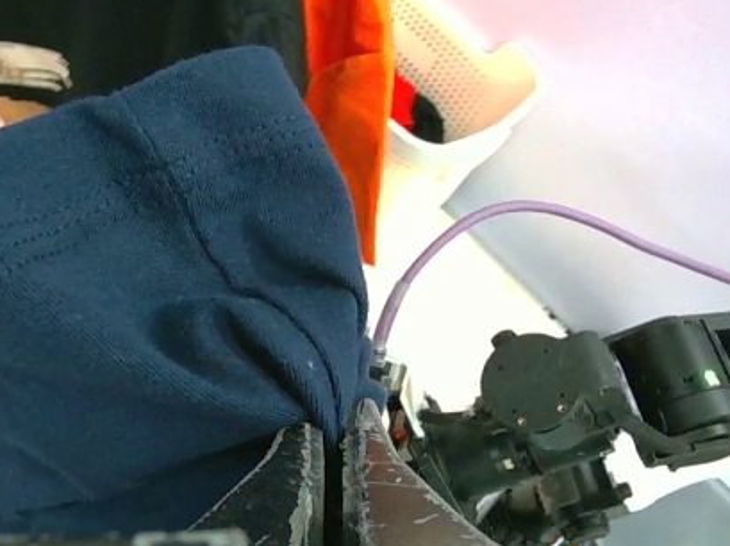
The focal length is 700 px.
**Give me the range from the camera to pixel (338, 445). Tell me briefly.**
Pixel (338, 445) has a depth from the camera of 11.6 centimetres.

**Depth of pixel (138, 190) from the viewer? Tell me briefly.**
Pixel (138, 190) sits 13.4 centimetres from the camera.

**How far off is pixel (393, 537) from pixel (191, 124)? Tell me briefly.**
Between pixel (191, 124) and pixel (393, 537), the distance is 9.2 centimetres.

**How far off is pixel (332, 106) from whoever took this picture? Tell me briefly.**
The estimated depth of pixel (332, 106) from the camera is 46.7 centimetres.

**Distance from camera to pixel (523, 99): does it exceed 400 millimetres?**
Yes

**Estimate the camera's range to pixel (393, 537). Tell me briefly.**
In camera coordinates, pixel (393, 537) has a depth of 7.6 centimetres.

